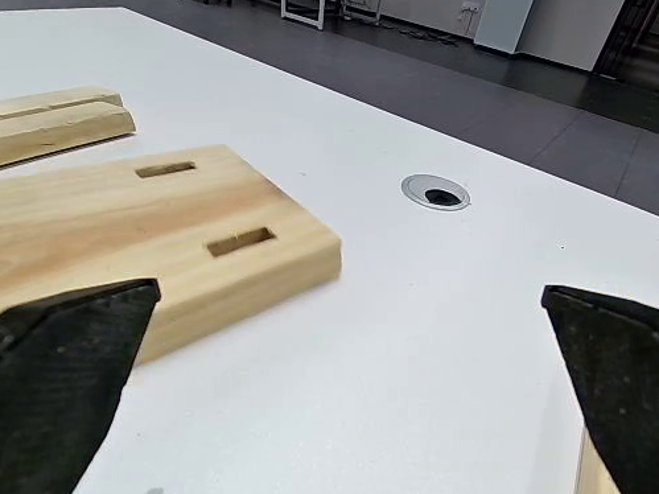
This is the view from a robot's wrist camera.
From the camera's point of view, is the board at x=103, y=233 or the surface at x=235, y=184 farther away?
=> The surface at x=235, y=184.
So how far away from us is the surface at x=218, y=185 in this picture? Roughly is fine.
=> 10 in.
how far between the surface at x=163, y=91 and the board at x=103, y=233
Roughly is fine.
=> 11 in.
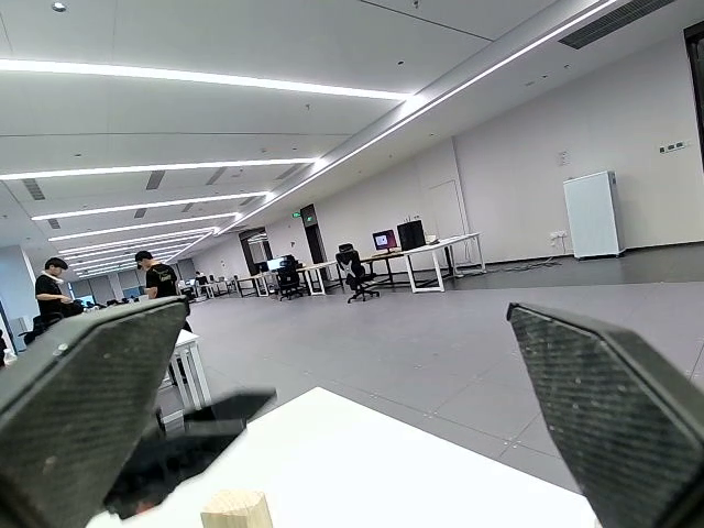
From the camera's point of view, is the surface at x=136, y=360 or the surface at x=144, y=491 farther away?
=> The surface at x=144, y=491.
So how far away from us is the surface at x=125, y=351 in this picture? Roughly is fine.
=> 3 in.
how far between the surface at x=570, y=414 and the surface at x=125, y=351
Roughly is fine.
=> 4 in.
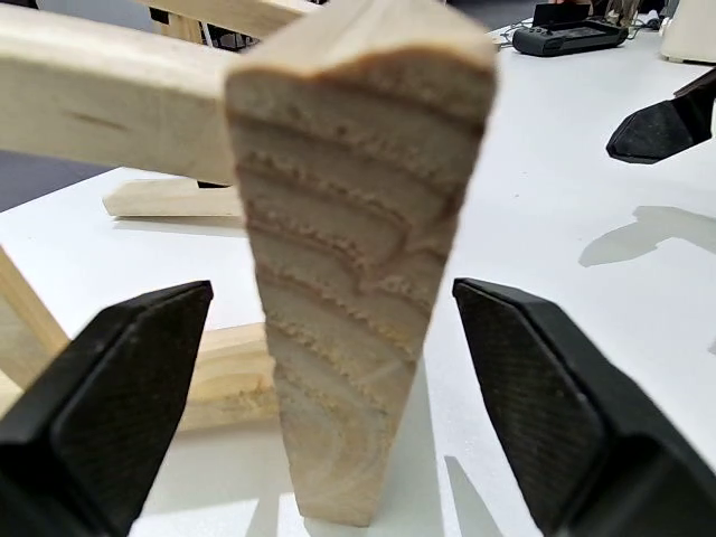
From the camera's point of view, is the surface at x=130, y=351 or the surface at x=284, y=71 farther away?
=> The surface at x=130, y=351.
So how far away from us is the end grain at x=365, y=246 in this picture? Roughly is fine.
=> 2 in.
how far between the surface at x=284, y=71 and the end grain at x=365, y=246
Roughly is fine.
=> 1 in.
